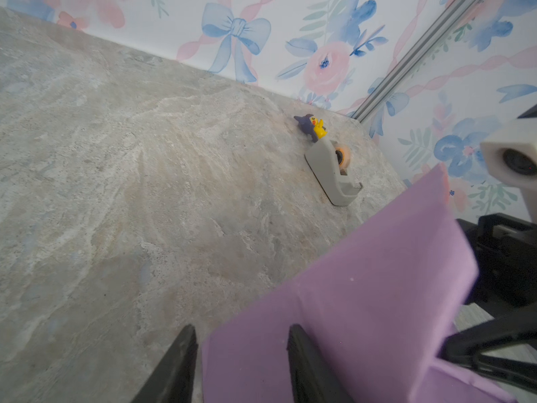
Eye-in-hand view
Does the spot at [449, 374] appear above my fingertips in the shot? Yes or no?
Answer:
No.
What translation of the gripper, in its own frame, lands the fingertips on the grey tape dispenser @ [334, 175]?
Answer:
Right by 6.4 inches, down by 1.8 inches, forward by 12.4 inches.
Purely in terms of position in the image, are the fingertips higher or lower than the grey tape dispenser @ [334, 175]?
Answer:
Lower.
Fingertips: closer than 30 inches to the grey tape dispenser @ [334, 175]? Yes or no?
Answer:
Yes.
